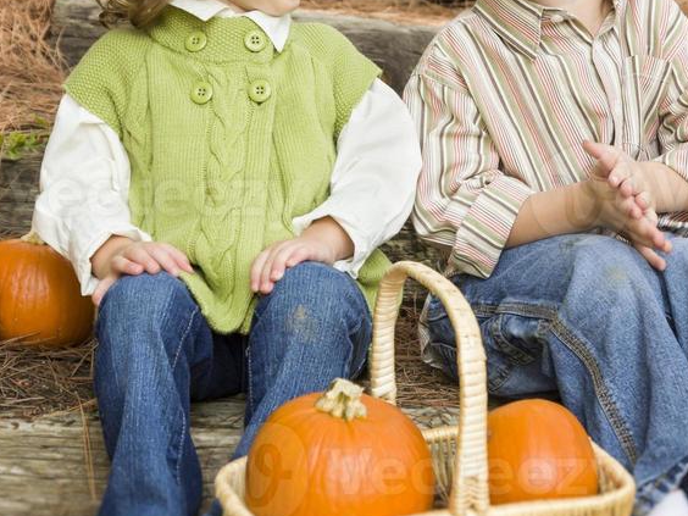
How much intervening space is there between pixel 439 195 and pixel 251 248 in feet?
1.37

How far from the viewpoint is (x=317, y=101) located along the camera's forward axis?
261 centimetres

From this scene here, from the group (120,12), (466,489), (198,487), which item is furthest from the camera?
(120,12)

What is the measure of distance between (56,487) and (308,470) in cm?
60

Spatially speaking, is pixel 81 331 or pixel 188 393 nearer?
pixel 188 393

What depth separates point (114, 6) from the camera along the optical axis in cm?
263

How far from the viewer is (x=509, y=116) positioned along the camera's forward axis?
103 inches

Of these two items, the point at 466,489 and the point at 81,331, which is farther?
the point at 81,331

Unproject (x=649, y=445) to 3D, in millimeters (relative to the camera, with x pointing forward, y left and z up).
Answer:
(2107, -499, -308)

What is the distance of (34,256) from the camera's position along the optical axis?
271 cm

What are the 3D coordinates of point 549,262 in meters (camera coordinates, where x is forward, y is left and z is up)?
(2.38, -0.38, -0.01)

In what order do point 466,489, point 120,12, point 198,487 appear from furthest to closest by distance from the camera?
1. point 120,12
2. point 198,487
3. point 466,489

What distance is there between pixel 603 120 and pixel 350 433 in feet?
3.40

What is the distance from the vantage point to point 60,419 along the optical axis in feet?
7.98

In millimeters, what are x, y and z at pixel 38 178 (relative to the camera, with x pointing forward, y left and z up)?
(3020, 743, 193)

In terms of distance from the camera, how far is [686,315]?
89.0 inches

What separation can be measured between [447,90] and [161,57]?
1.97ft

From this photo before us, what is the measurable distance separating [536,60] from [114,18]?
902mm

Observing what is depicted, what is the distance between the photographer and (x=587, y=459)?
2.01 m

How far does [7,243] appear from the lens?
8.99 ft

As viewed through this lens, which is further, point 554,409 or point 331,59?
point 331,59

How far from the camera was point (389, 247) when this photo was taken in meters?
3.02

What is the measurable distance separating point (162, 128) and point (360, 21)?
2.98ft
